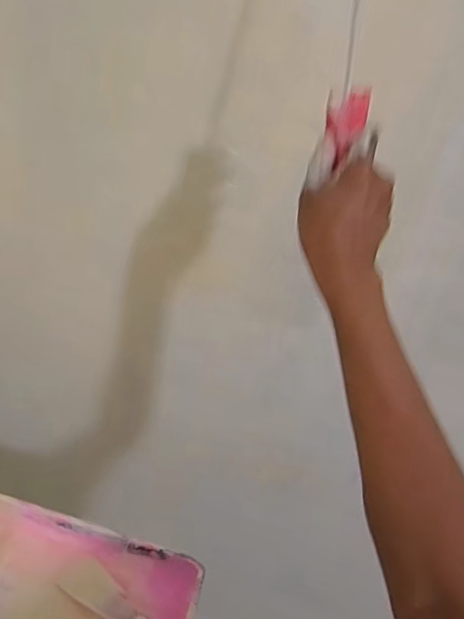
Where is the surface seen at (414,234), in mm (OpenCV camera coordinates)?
(229, -94, 660)

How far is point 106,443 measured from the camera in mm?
1032

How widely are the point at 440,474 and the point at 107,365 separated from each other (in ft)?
2.347

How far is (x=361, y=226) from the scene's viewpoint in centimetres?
38.3

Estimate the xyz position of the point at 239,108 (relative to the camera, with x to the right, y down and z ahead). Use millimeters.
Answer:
(7, -254, 647)

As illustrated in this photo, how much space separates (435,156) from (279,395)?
83.5 cm

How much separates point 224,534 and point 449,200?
103.9 cm

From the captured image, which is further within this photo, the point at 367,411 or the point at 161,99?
the point at 161,99

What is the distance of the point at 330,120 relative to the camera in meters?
0.418

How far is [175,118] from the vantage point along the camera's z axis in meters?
0.669

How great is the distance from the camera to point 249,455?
1.348 m

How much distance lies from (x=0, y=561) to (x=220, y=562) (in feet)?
2.881

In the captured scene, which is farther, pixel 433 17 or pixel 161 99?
pixel 161 99

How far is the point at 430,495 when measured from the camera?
0.329 meters

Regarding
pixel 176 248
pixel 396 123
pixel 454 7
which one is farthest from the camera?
pixel 176 248

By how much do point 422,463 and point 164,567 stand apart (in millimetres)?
359

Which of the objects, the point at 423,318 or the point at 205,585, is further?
the point at 205,585

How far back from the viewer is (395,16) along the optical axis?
563 mm

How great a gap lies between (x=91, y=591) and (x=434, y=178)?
628 mm

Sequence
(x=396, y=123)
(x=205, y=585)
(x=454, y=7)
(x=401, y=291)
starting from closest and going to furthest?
1. (x=454, y=7)
2. (x=396, y=123)
3. (x=401, y=291)
4. (x=205, y=585)

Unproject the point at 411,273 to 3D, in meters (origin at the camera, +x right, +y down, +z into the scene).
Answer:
(0.232, -0.046, 0.677)

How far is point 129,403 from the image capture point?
100.9cm

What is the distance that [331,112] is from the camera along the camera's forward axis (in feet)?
1.365
